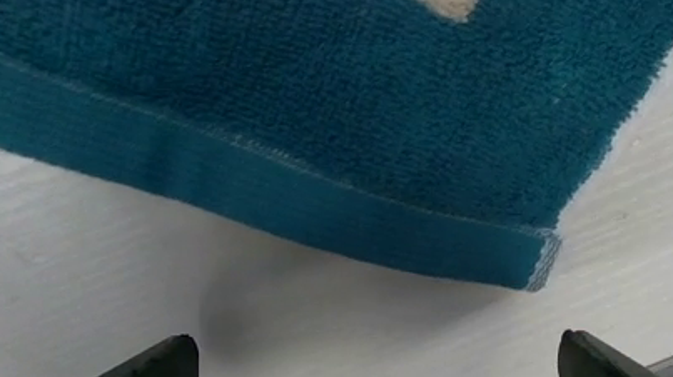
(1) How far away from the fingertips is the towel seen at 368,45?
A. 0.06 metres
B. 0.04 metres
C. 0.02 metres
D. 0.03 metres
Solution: A
